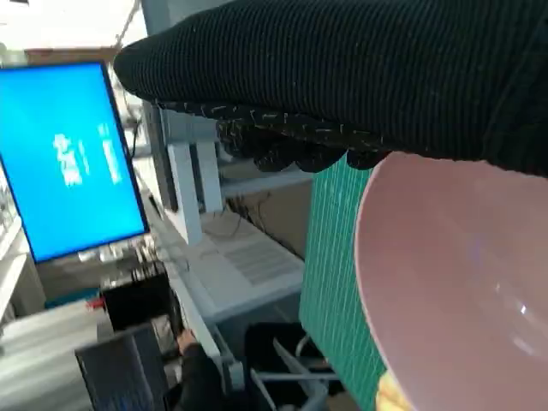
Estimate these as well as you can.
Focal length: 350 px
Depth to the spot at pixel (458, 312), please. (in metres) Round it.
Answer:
The spot at pixel (458, 312) sits about 0.20 metres away.
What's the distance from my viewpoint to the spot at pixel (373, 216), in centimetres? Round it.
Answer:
Roughly 20 centimetres.
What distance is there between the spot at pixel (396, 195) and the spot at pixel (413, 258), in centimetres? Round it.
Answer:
Around 4 centimetres, point to point.
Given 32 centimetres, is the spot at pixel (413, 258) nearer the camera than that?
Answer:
Yep
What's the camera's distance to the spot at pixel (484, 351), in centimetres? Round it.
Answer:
It's 19 centimetres away.
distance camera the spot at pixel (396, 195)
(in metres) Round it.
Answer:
The depth is 0.19 metres.
